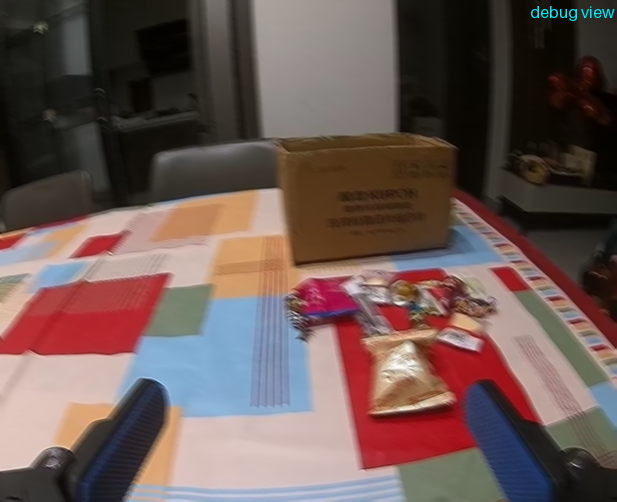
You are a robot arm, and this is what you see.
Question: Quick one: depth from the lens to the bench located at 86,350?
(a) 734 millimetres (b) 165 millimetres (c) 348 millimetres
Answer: c

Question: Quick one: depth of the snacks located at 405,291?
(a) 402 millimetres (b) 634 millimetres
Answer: a

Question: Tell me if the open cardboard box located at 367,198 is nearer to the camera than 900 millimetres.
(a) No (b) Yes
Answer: b

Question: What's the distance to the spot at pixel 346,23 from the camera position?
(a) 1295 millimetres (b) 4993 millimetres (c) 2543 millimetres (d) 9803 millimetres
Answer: a

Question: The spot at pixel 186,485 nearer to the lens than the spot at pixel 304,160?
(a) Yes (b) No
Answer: a

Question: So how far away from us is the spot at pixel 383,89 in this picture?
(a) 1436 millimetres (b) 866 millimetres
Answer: a

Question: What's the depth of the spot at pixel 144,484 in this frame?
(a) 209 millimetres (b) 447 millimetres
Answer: a

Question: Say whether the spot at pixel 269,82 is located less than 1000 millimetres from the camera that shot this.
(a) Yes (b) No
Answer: b

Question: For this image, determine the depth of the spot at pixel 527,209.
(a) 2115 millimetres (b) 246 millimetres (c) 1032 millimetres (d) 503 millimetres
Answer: a

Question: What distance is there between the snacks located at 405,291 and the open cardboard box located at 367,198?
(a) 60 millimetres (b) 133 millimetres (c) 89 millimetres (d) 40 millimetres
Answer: b

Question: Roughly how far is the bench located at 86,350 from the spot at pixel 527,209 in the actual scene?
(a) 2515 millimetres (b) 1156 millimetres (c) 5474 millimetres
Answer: a

